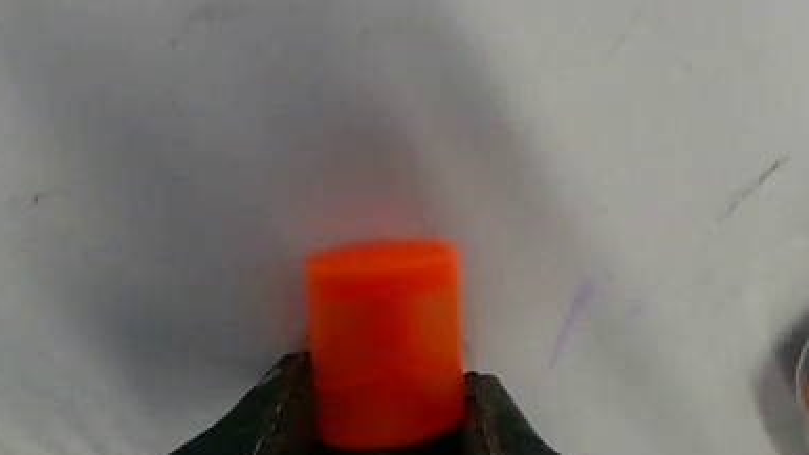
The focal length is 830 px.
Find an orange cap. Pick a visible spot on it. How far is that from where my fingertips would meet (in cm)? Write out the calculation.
Where the fingertips would meet: at (389, 385), depth ≈ 14.9 cm
Orange cap: at (384, 300), depth ≈ 13.4 cm
Ahead = object depth - fingertip depth = 13.4 - 14.9 = -1.5 cm
Right of the fingertips ≈ 0.0 cm
Down from the fingertips ≈ -1.5 cm
Distance = sqrt(ahead^2 + right^2 + down^2) = sqrt((-1.5)^2 + 0.0^2 + (-1.5)^2) = 2.1 cm
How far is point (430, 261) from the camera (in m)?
0.136
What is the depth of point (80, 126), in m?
0.127
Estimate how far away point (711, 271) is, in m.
0.172
